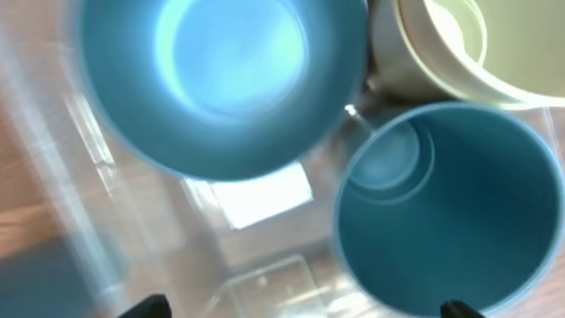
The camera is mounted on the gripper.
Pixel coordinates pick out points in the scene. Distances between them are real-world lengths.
Q: Can you measure point (211, 252) to point (189, 293)?
A: 0.044 m.
Q: Can you measure point (359, 38) to point (4, 266)?
A: 0.282 m.
Q: Can you measure point (317, 122) to point (85, 120)?
A: 0.207 m.
Q: Depth to point (172, 57), please.
A: 0.293 m.
Q: What's the distance to point (85, 120) from the camera position?
A: 0.343 m.
Q: camera to point (317, 122) distance pls
A: 0.260 m.
Q: How far does point (359, 38) lie from the point of view of this shot?
A: 0.232 m.
